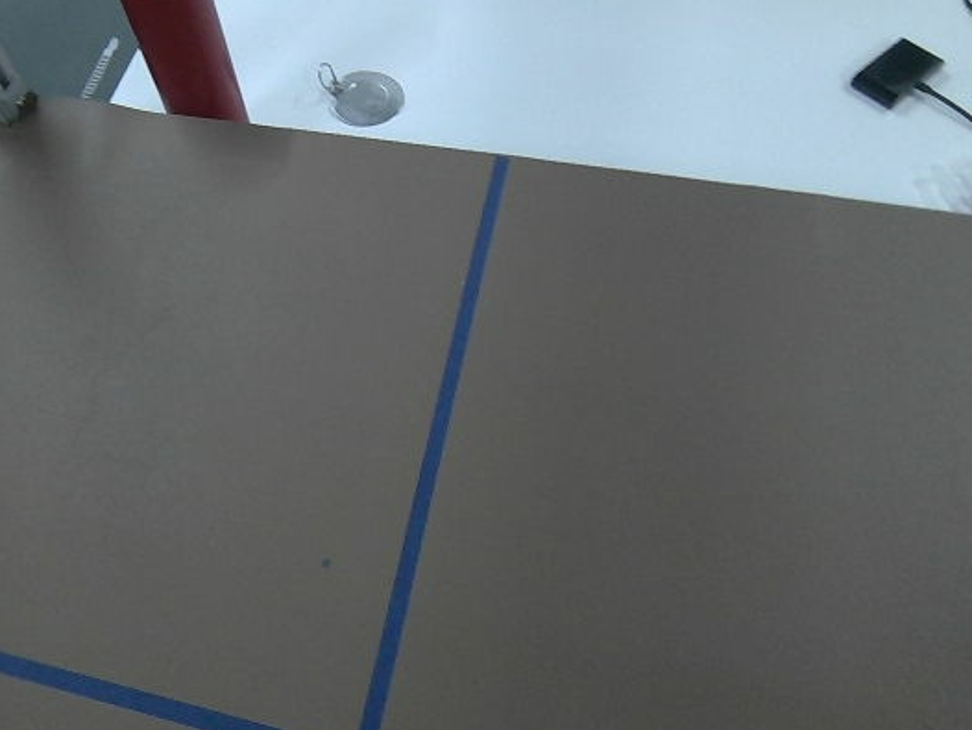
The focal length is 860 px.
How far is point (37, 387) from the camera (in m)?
0.542
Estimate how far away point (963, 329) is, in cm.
50.6
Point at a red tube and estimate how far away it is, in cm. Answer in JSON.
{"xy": [170, 15], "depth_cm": 59.7}
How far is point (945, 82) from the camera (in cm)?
73.9
